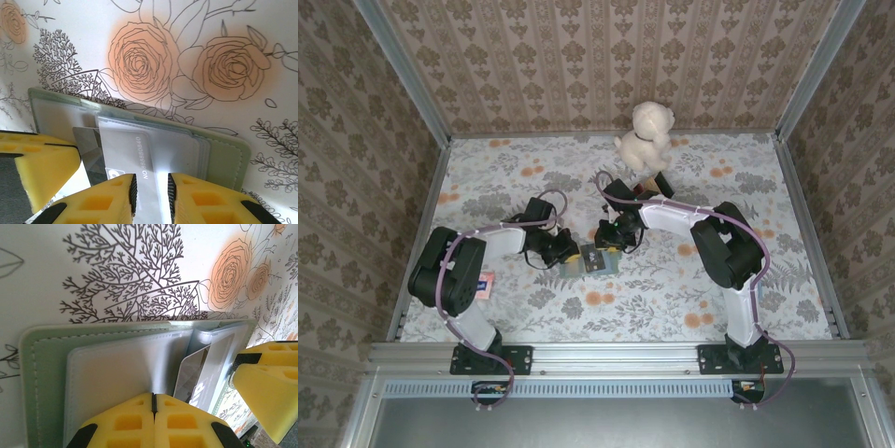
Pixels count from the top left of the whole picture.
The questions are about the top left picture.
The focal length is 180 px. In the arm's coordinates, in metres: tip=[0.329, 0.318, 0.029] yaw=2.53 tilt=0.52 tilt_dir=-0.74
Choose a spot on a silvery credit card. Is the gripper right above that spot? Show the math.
Silvery credit card: at (90, 149)
Spot straight below the gripper: (160, 171)
Offset right in the picture ≈ -0.051 m
Offset up in the picture ≈ 0.000 m
Picture right, in the arm's axes = (cos(yaw), sin(yaw)) = (cos(2.53), sin(2.53)) = (-0.819, 0.574)
Picture up, in the arm's axes = (-sin(yaw), cos(yaw)) = (-0.574, -0.819)
Move = offset right * picture right + offset up * picture up = -0.051 * (-0.819, 0.574) + 0.000 * (-0.574, -0.819) = (0.042, -0.029) m
Goal = tip + move = (0.329, 0.318) + (0.042, -0.029) = (0.371, 0.289) m
Distance to move = sqrt(0.042^2 + (-0.029)^2) = 0.051 m
Lined up (within 0.02 m)? 0.051 >= 0.02, so no
